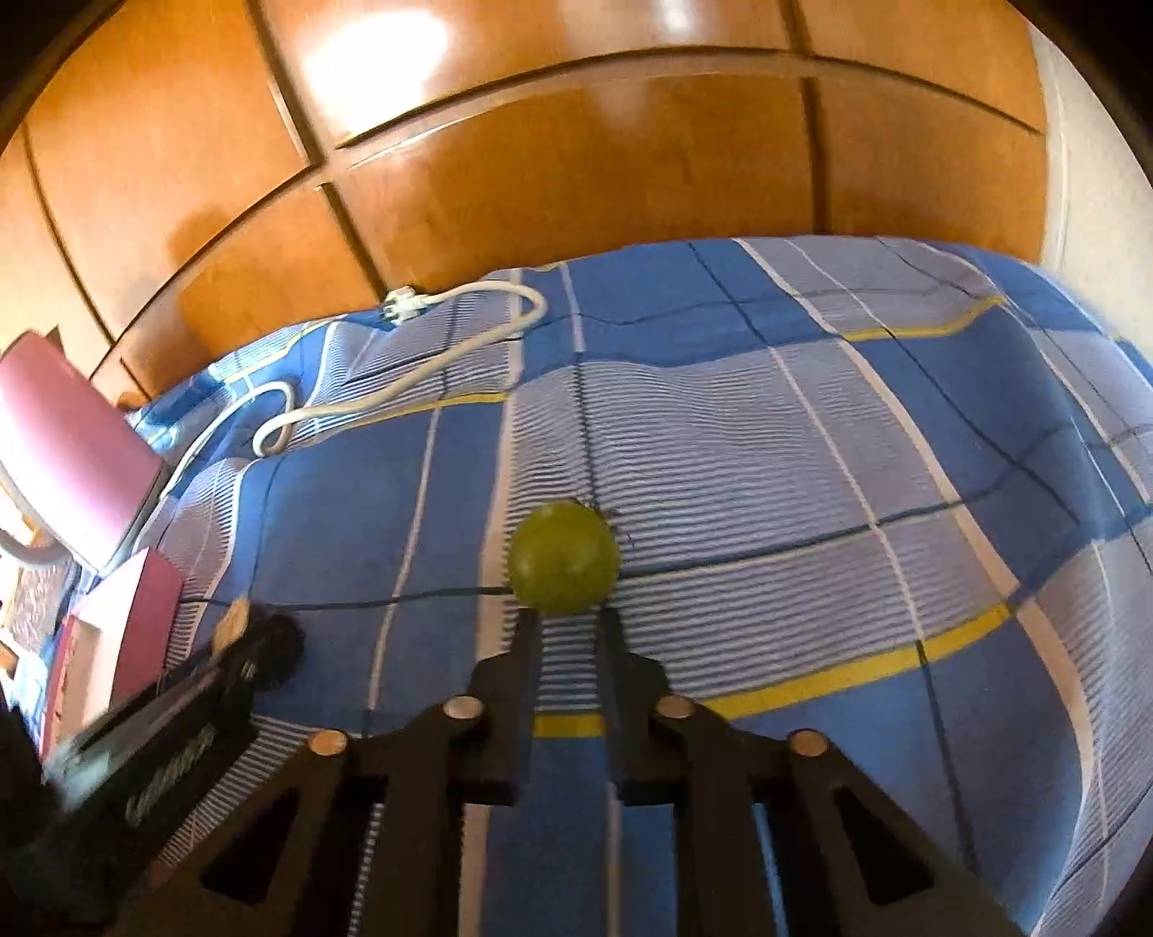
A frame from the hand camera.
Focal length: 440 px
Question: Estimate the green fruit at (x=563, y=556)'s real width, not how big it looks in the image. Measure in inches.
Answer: 1.3 in

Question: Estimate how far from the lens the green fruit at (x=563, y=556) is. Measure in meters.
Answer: 0.120 m

